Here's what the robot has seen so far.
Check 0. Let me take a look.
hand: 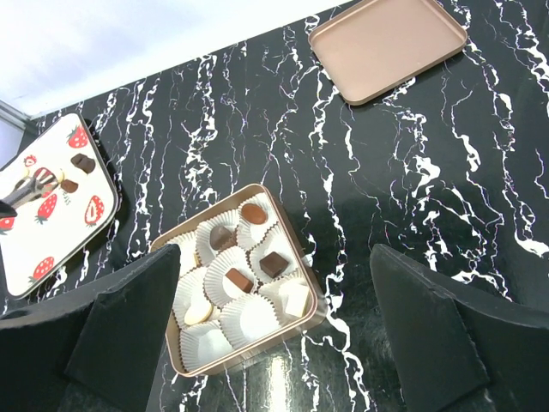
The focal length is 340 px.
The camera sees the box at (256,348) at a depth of 376 mm.
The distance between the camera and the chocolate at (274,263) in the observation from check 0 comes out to 424 mm.
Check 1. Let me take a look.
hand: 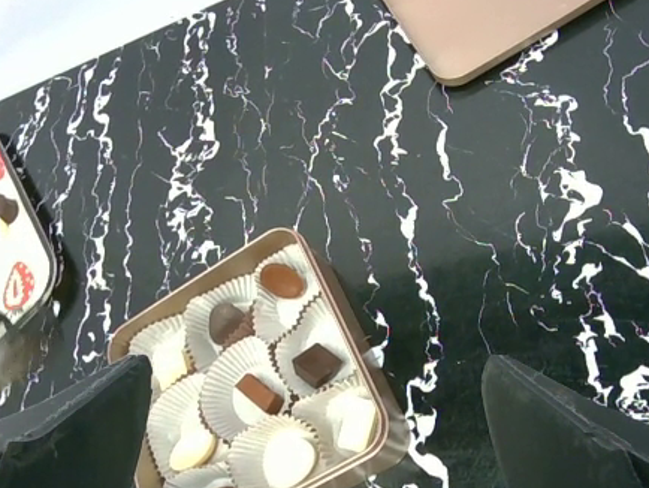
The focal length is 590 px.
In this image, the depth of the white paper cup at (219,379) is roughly 445 mm.
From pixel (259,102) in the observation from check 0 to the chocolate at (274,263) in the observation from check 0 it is 284 mm.
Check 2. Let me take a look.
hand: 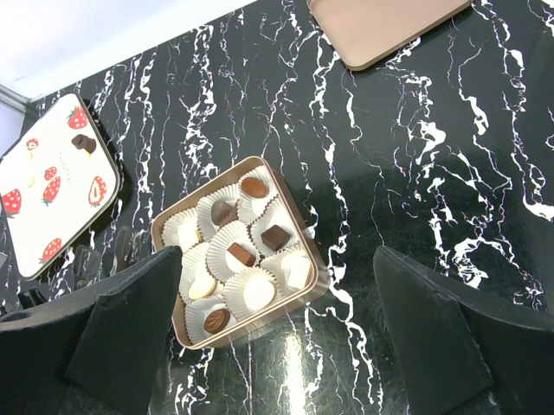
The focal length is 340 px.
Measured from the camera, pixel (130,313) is 98 mm away.
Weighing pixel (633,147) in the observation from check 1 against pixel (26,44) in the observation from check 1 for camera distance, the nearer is pixel (633,147) in the observation from check 1.
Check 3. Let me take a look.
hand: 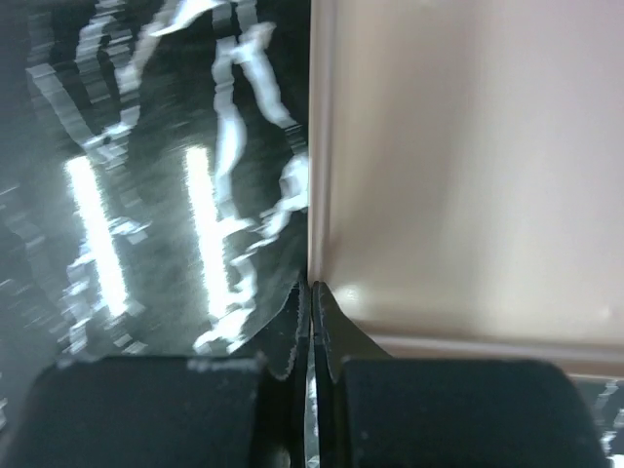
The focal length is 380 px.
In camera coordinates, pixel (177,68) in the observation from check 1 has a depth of 668 mm.
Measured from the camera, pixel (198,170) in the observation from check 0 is 553 mm away.
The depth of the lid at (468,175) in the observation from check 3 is 126 mm.
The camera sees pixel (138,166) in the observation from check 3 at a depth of 140 mm.
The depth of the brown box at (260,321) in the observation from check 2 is 379 mm.
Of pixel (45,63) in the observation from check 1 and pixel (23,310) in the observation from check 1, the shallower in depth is pixel (23,310) in the observation from check 1.
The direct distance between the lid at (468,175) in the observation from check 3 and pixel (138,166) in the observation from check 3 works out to 117 mm.
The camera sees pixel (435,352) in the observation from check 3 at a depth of 157 mm.
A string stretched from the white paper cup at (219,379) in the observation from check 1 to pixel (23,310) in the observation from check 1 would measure 275 mm.
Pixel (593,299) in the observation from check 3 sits 143 mm from the camera.
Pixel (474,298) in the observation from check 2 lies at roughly 85 mm from the camera.
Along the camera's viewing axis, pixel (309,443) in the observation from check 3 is 191 mm out.
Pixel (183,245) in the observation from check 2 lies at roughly 470 mm from the camera.
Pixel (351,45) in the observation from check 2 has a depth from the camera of 485 mm.
